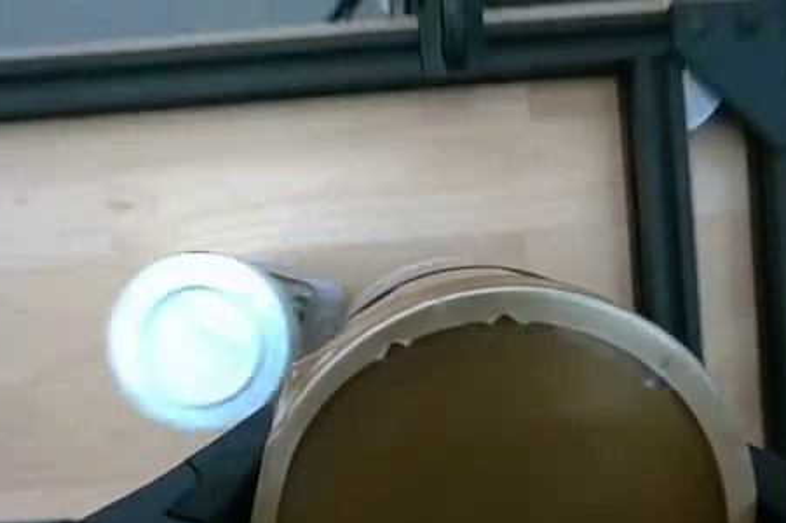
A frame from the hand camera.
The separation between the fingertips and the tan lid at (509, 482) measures 41 mm.
